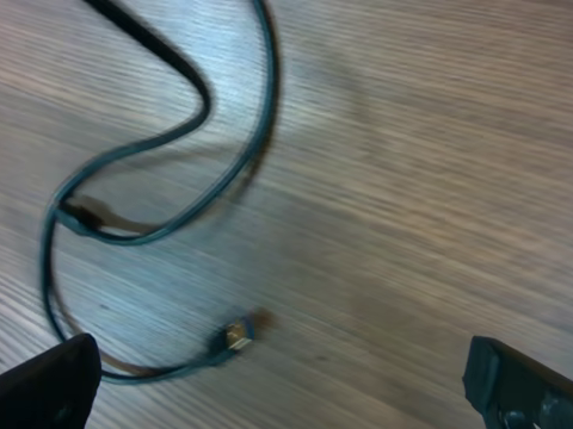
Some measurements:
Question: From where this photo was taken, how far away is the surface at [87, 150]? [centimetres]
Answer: 22.4 cm

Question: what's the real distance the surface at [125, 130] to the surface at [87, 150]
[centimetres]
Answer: 3.0 cm

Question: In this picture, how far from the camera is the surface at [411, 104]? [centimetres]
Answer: 16.4 cm

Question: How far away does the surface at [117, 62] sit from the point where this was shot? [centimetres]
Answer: 21.1 cm

